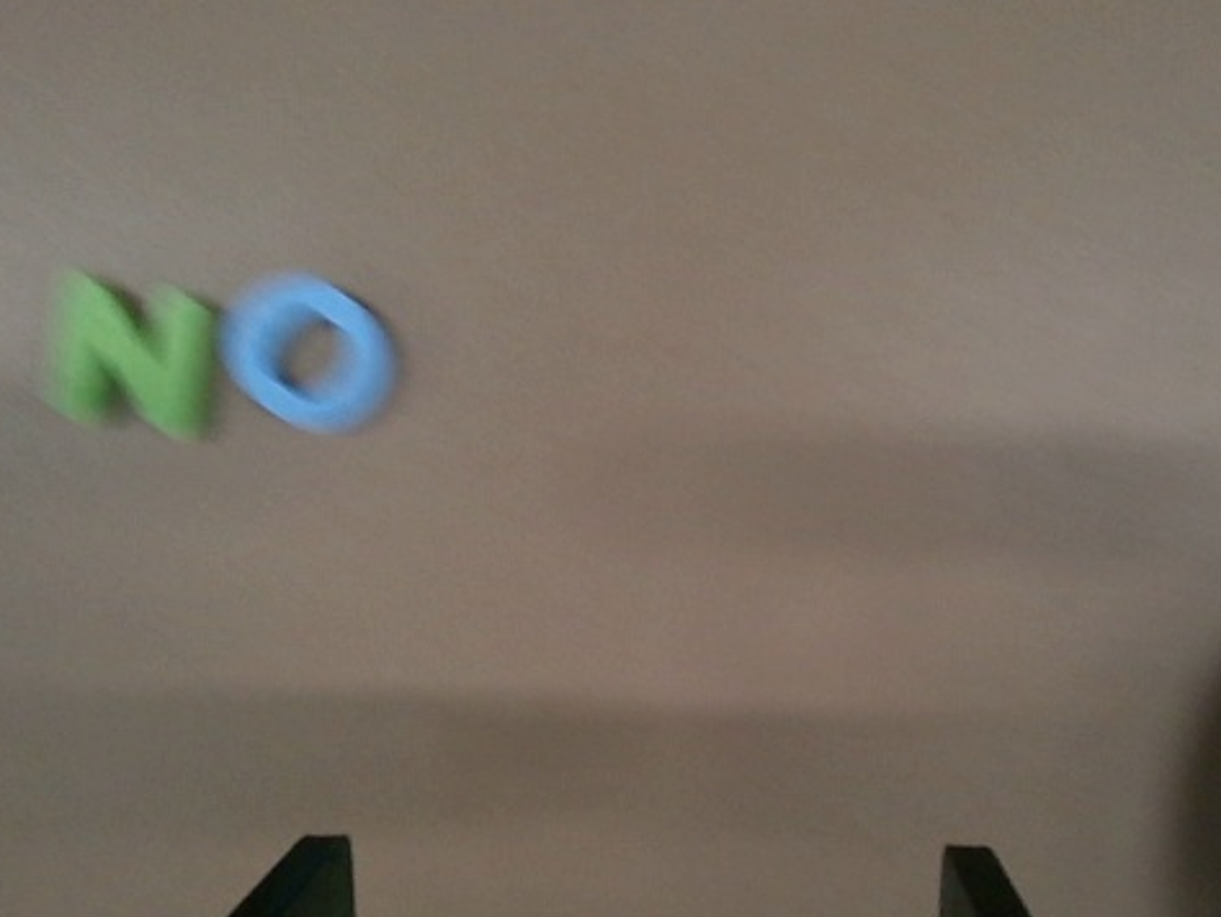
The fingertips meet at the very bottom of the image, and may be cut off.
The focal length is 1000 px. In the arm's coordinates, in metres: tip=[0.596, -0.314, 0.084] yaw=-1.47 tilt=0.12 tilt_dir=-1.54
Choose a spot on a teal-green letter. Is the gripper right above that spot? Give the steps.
Teal-green letter: at (112, 356)
Spot straight below the gripper: (629, 729)
Gap right in the image ≈ -0.115 m
Gap up in the image ≈ 0.094 m
Image right, in the arm's axes = (cos(yaw), sin(yaw)) = (cos(-1.47), sin(-1.47)) = (0.101, -0.995)
Image up, in the arm's axes = (-sin(yaw), cos(yaw)) = (0.995, 0.101)
Move = gap right * image right + gap up * image up = -0.115 * (0.101, -0.995) + 0.094 * (0.995, 0.101) = (0.082, 0.124) m
Target = tip + move = (0.596, -0.314) + (0.082, 0.124) = (0.678, -0.190) m
Length of the move = sqrt(0.082^2 + 0.124^2) = 0.149 m
Lined up (within 0.02 m)? 0.149 >= 0.02, so no
